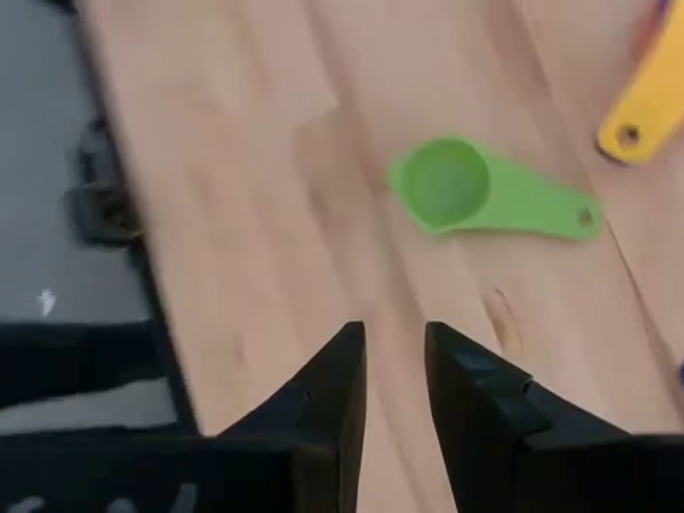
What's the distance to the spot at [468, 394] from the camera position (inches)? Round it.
The spot at [468, 394] sits about 3 inches away.

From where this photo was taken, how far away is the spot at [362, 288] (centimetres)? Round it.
34 centimetres or so.

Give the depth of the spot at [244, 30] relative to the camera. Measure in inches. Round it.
Its depth is about 15 inches.

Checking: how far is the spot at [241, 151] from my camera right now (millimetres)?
380 millimetres from the camera.

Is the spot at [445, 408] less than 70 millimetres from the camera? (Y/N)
N

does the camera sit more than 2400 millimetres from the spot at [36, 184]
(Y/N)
N

